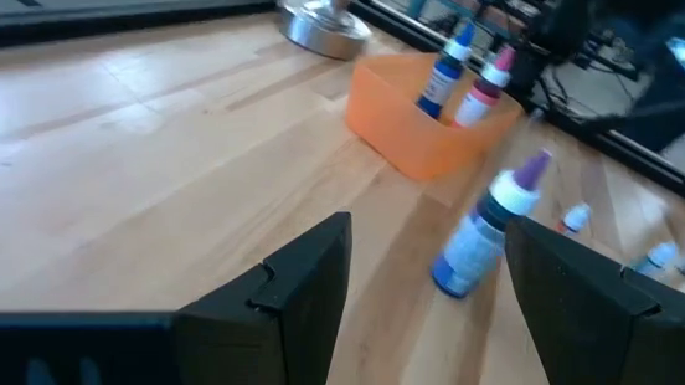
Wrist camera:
how far is the orange tray at (x=428, y=148) in front of gripper along the direction its pointing
[A] 8.2 cm
[B] 25.5 cm
[C] 17.4 cm
[D] 11.9 cm
Answer: B
Teleop check: in the wrist view, should I jog up or down to line up with the blue-capped bottle at (x=448, y=67), and how far? I need it in centimetres.
Answer: 0.3 cm up
Lateral offset direction of the blue-capped bottle at (x=448, y=67) relative to the TCP: left or right?
[A] right
[B] left
Answer: A
What tool-frame translation puts the tip on the taller purple-tipped bottle at (x=467, y=260)?
[A] 3.4 cm right; 9.5 cm down; 13.4 cm forward
[B] 3.4 cm left; 9.5 cm up; 13.4 cm forward
[C] 3.4 cm right; 9.5 cm up; 13.4 cm forward
[D] 3.4 cm left; 9.5 cm down; 13.4 cm forward
Answer: A
How far ahead along the tool axis is the blue-capped bottle at (x=448, y=67) from the TCP?
[A] 67.9 cm
[B] 38.0 cm
[C] 121.3 cm
[D] 216.6 cm
Answer: B
